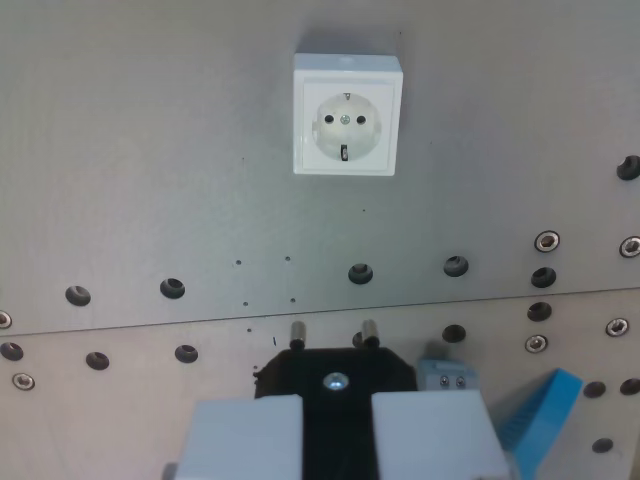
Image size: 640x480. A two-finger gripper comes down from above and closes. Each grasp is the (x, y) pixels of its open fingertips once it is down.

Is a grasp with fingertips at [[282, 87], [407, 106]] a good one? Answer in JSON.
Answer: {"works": true}

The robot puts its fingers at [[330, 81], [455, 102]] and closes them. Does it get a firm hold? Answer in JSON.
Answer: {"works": false, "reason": "finger_hits_object"}

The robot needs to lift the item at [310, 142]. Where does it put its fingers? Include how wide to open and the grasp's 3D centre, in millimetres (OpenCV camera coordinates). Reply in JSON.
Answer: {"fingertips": [[276, 110], [411, 114]], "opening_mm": 82, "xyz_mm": [11, -82, 370]}

